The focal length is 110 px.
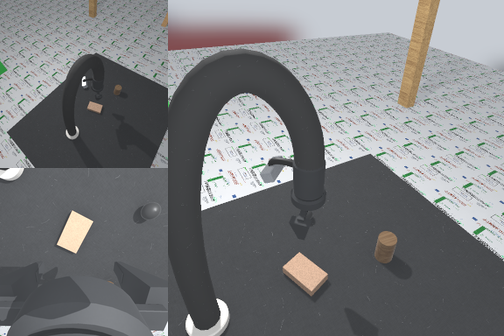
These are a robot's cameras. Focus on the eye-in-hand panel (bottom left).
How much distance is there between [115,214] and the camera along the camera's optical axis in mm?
316

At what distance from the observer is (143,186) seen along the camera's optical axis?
0.296 metres

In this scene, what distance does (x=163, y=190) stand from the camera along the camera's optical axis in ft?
0.998

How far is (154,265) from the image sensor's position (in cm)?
38.6

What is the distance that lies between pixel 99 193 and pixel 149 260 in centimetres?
26.3

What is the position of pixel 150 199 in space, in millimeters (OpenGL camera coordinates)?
(175, 140, -309)

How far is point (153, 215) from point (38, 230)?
1.007 feet

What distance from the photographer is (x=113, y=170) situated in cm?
27.8

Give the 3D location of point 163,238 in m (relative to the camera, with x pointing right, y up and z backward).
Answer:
(0.234, 0.040, -0.352)

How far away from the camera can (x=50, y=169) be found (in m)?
0.265

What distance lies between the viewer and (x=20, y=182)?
0.881 ft

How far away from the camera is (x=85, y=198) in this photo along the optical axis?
11.61 inches

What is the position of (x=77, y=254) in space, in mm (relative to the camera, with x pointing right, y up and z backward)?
(-21, -7, -352)

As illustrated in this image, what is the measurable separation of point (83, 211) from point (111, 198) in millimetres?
81

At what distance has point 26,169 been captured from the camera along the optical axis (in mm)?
260
